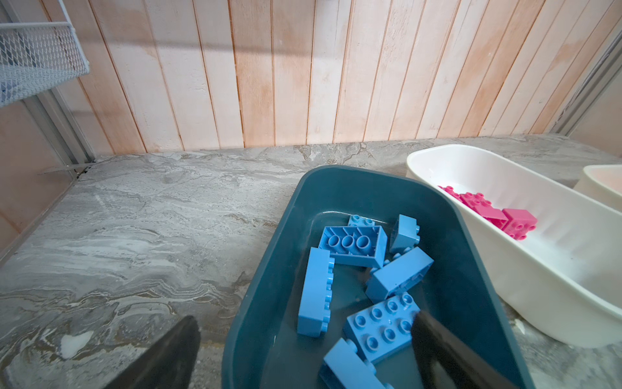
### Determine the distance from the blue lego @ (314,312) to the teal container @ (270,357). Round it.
roughly 5cm

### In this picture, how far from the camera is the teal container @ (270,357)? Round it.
roughly 17cm

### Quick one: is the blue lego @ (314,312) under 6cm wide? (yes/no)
yes

